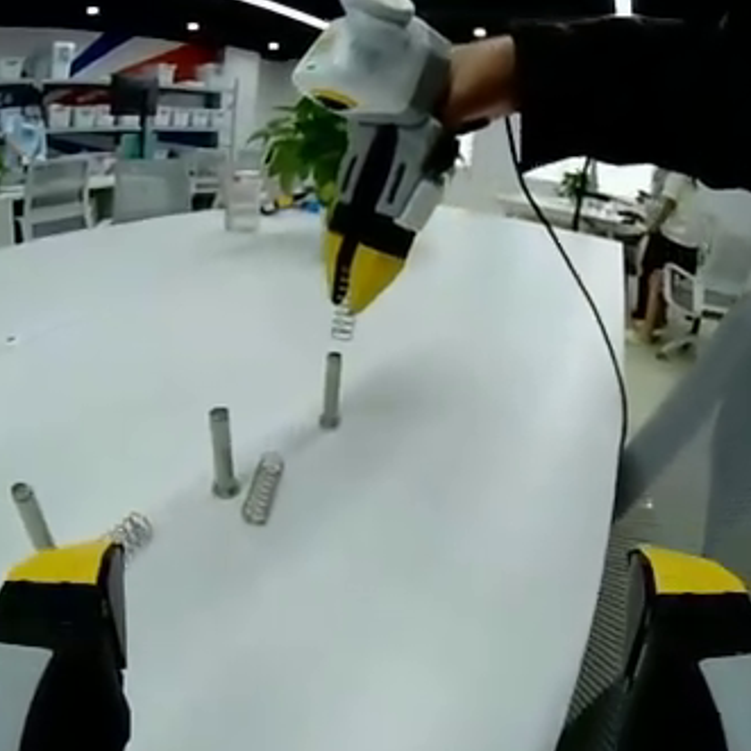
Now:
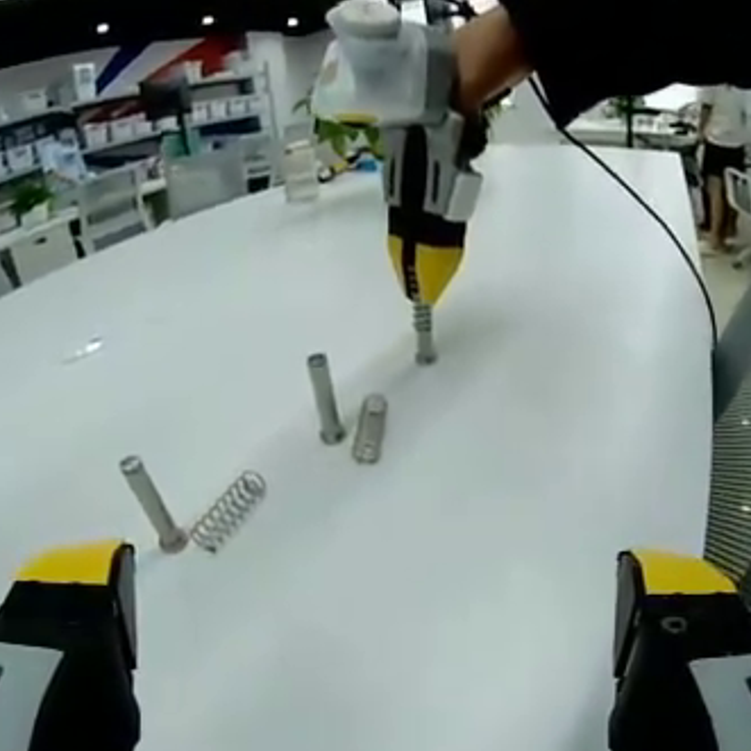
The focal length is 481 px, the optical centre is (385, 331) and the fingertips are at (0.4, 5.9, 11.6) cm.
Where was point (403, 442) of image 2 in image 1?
[295, 506]
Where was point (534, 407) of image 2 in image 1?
[431, 487]
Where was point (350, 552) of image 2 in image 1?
[228, 612]
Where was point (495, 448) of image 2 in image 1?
[385, 526]
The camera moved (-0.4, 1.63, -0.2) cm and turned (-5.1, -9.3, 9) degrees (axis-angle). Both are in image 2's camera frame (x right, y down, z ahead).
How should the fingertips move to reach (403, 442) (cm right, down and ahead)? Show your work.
Same point in image 1: (295, 506)
Lens distortion: too large to triangulate
Estimated depth ≈ 28.7 cm
Right of the camera = (x - centre x) × depth / focal length = (403 - 385) × 28.7 / 481 = 1.1 cm
Down from the camera = (y - centre y) × depth / focal length = (442 - 331) × 28.7 / 481 = 6.6 cm
Offset = (right, down, depth) - fingertips = (1.1, 6.6, 28.7) - (0.4, 5.9, 11.6) = (0.7, 0.7, 17.1) cm
Between the fingers? no
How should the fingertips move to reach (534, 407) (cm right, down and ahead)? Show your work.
Same point in image 1: (431, 487)
Lens distortion: too large to triangulate
Estimated depth ≈ 30.0 cm
Right of the camera ≈ 9.7 cm
Down from the camera ≈ 4.9 cm
Offset = (right, down, depth) - fingertips = (9.7, 4.9, 30.0) - (0.4, 5.9, 11.6) = (9.3, -1.0, 18.4) cm
Between the fingers? no
